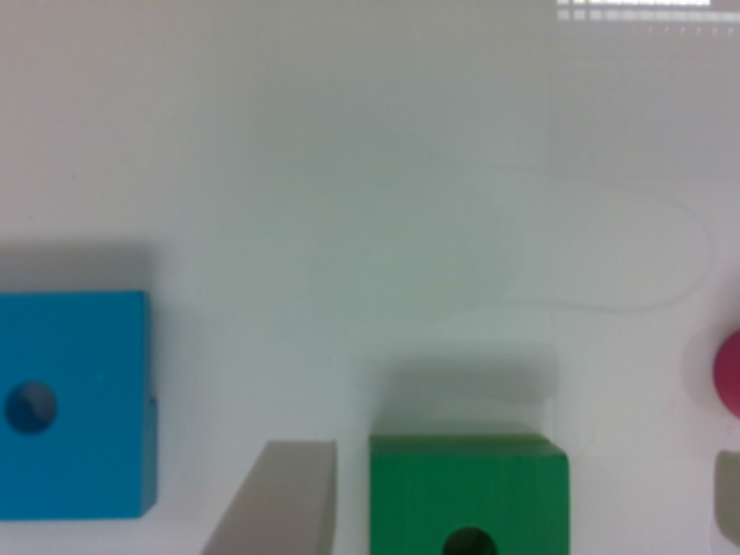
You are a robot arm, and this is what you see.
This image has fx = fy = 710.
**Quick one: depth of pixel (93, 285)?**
24.0cm.

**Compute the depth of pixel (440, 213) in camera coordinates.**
24.4cm.

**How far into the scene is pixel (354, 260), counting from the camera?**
24.3cm.

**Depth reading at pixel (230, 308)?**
24.1cm.

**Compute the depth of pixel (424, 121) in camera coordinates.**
24.4cm.

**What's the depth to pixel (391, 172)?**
24.4cm.

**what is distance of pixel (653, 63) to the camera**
24.7cm.

